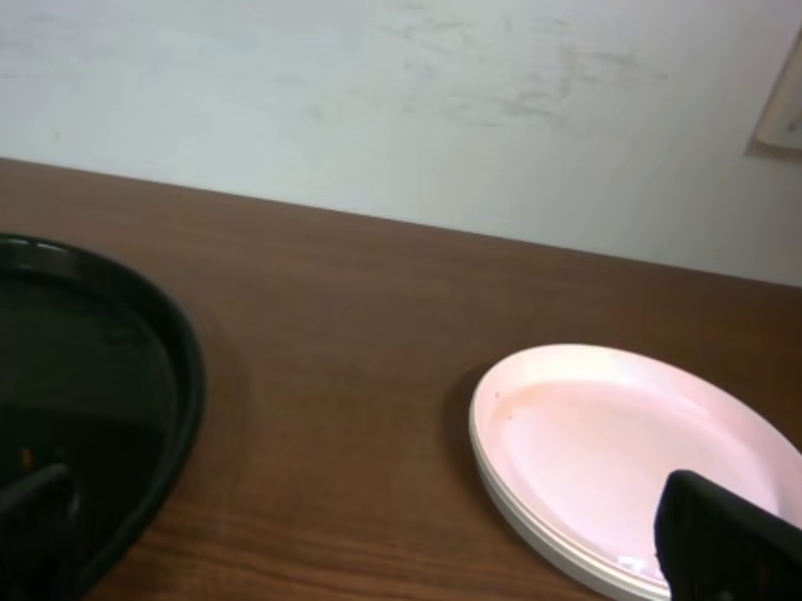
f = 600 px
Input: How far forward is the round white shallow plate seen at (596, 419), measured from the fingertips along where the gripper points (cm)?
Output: 24.3cm
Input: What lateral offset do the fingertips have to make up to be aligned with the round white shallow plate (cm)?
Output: 14.7cm to the right
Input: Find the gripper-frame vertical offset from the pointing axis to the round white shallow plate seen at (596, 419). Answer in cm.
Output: 17.2cm down
